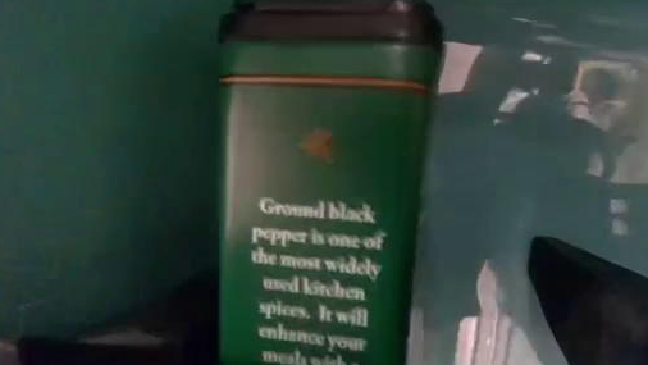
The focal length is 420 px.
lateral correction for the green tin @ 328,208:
Left.
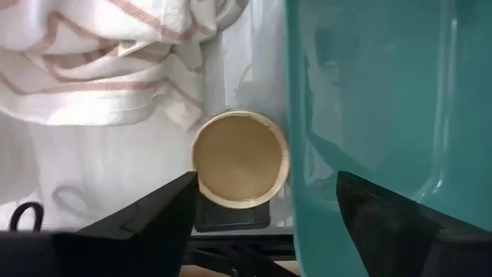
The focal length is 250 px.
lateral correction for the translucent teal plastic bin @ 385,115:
Right.
